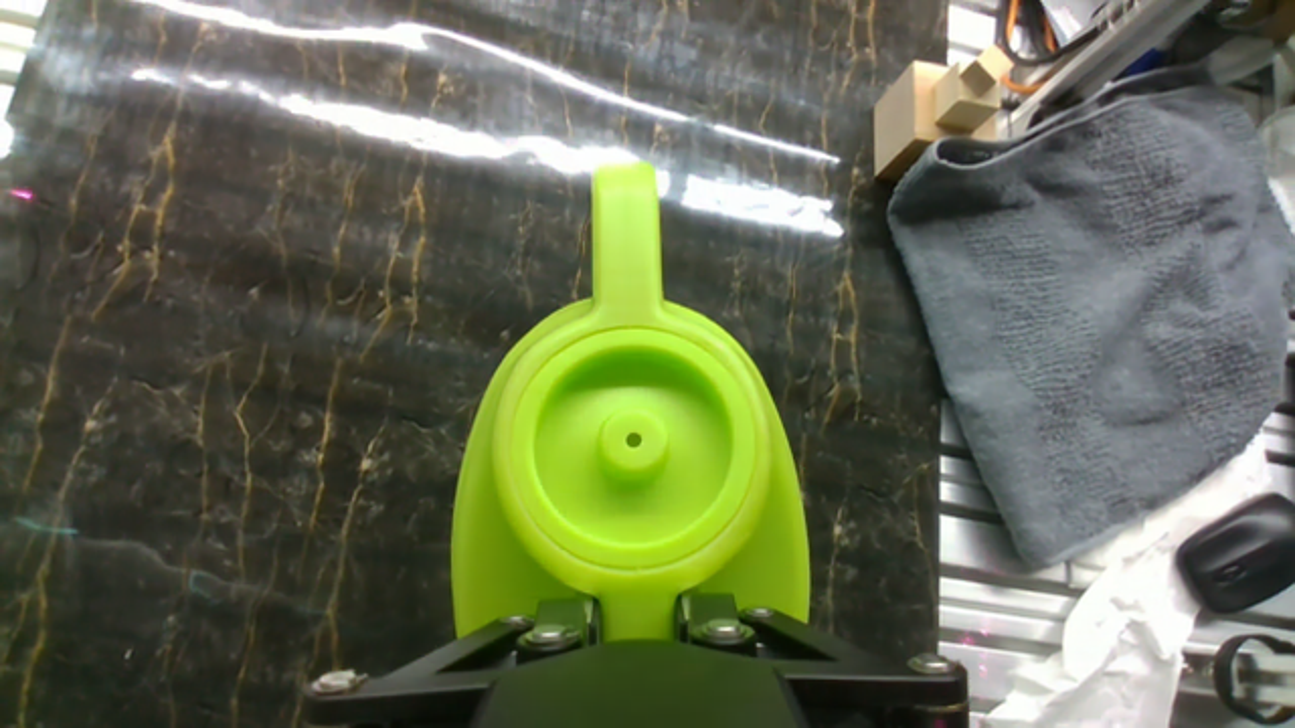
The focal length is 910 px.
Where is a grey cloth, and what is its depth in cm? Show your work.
Position in the image: (1095, 243)
Edges: (1053, 120), (1183, 492)
Span in the image = sqrt((1183 - 1053)**2 + (492 - 120)**2) = 394 px
Physical span ~ 27.6 cm
Depth = focal length * physical span / span in the image = 910 * 27.6 / 394 = 63.7 cm
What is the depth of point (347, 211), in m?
0.569
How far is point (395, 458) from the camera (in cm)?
53.7
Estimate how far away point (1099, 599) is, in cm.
61.5
